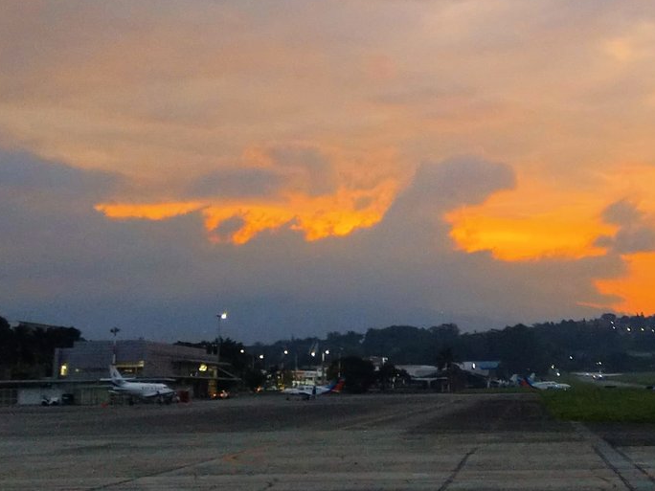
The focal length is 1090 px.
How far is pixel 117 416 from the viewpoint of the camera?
241 feet

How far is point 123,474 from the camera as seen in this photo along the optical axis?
89.3 feet

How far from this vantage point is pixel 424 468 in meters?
26.1

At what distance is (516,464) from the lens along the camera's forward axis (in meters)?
26.5

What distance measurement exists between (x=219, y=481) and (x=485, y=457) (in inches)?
326

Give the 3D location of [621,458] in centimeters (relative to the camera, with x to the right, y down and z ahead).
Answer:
(744, 541, 2696)

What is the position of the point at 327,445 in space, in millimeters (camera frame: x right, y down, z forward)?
(136, 6547, 36101)

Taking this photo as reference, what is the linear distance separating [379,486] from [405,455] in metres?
8.96

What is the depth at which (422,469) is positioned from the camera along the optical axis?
25800 millimetres

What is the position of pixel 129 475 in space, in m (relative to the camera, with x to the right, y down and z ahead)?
(-4.56, 5.46, 26.89)

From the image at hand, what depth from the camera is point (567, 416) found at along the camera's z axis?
53103mm

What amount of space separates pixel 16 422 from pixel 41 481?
43160 millimetres

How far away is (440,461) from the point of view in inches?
1100

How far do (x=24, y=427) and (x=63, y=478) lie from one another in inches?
1349

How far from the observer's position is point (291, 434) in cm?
4470

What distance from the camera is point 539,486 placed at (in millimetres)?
21077
